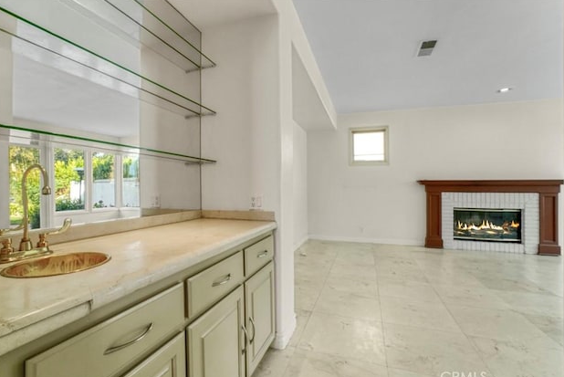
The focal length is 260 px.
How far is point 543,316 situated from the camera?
2.39 metres

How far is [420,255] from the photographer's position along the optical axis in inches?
177

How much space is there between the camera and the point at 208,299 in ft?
3.66

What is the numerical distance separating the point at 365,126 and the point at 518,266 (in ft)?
11.2

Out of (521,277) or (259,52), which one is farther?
(521,277)

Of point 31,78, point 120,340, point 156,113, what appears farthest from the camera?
point 156,113

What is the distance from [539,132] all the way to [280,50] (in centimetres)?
535

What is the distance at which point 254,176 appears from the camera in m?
1.99

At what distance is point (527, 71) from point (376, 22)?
2.61m

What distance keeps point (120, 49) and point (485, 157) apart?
5.84 meters

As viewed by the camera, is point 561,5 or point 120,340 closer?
point 120,340

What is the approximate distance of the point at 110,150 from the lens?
1555 millimetres

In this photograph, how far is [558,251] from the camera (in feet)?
14.5

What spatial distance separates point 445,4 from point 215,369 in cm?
307

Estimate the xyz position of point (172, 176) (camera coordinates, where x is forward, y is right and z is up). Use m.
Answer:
(2.00, -0.84, 0.09)

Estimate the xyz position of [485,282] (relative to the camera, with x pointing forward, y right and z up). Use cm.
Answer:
(323, 250, -116)

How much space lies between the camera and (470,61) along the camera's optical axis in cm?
321

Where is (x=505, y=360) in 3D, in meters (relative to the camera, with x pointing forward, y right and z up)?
(1.81, 1.54, -1.18)

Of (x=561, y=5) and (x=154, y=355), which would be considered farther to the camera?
(x=561, y=5)

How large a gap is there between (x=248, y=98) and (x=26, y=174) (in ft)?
4.58

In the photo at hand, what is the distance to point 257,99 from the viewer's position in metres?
1.98

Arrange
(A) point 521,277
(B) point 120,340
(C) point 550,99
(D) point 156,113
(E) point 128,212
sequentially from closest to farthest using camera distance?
1. (B) point 120,340
2. (E) point 128,212
3. (D) point 156,113
4. (A) point 521,277
5. (C) point 550,99

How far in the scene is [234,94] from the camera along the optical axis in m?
2.06
